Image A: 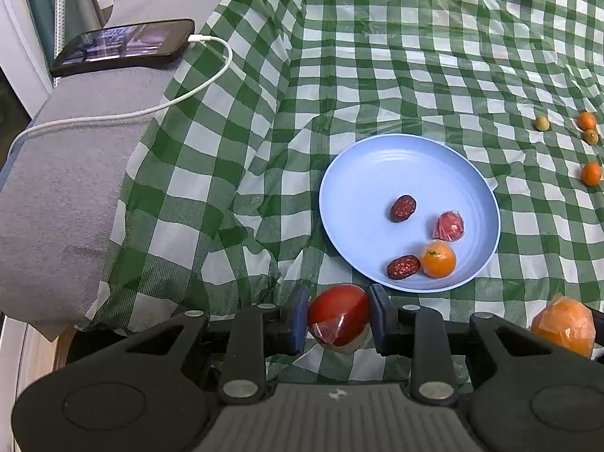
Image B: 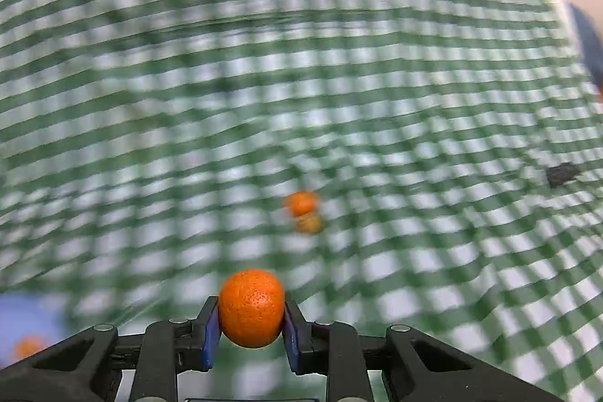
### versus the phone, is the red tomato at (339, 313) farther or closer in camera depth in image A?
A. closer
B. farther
A.

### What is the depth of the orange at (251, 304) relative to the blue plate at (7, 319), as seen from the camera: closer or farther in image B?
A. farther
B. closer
B.

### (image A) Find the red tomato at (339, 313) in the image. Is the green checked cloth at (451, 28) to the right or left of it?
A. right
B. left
A.

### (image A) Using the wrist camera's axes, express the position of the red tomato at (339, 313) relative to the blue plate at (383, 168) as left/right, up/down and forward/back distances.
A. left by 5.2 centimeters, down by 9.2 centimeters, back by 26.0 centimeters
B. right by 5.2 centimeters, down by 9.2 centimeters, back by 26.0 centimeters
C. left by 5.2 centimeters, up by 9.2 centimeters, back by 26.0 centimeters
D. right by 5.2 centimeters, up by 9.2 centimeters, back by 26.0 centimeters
A.

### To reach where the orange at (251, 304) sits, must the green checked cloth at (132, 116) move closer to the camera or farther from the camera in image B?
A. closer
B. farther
A.

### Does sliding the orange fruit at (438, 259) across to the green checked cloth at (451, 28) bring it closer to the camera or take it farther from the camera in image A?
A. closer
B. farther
B.

